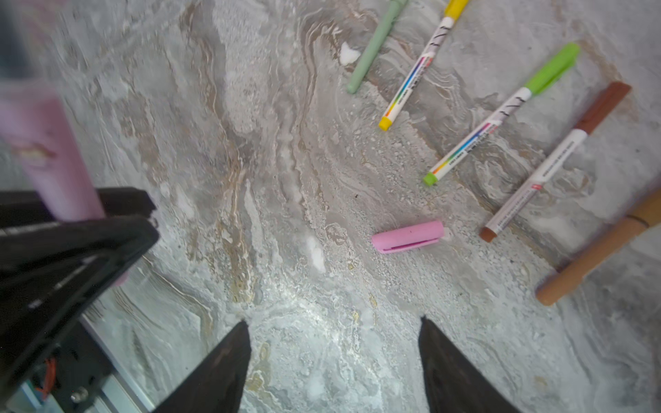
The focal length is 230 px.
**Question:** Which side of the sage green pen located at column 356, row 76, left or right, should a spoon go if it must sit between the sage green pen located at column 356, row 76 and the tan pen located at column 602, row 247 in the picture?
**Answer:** right

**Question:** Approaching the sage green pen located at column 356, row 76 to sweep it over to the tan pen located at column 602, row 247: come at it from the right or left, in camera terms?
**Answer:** left

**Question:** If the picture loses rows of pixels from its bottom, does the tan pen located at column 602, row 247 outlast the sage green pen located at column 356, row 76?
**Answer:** no

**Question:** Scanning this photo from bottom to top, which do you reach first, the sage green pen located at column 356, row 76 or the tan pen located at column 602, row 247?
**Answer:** the tan pen

